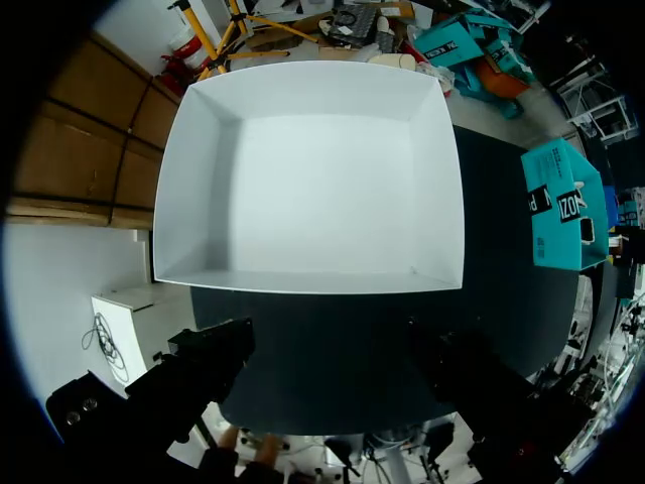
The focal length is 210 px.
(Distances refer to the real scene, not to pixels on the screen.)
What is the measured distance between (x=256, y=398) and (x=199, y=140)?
507mm

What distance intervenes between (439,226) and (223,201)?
35.3 centimetres

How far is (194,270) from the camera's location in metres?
0.294

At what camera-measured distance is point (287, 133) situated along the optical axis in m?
0.338

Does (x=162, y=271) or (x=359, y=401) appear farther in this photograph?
(x=359, y=401)

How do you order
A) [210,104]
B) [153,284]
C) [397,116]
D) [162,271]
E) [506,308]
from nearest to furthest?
[162,271] → [210,104] → [397,116] → [506,308] → [153,284]

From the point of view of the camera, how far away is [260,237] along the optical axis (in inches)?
13.45

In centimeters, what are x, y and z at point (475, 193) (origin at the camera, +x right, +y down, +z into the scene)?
(28.8, -11.5, 34.7)

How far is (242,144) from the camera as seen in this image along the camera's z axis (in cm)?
33.7

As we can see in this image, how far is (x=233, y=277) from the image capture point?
0.276 meters

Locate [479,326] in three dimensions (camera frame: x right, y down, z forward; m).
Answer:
(0.313, 0.162, 0.353)

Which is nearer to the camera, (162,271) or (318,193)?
(162,271)

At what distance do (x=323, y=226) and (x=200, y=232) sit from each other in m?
0.213

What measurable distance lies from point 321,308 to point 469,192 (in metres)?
0.357

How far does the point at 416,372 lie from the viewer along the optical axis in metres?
0.353

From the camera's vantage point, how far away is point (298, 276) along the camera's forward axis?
30.0cm

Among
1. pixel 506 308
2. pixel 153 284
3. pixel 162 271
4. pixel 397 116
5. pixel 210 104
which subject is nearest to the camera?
pixel 162 271

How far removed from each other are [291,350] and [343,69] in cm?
45.8

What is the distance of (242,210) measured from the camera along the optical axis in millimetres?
340

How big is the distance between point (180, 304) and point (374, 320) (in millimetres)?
1255

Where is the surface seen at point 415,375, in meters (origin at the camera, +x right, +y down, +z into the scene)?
(0.169, 0.254, 0.352)

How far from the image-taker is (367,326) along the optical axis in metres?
0.348

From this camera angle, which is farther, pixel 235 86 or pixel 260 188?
pixel 260 188
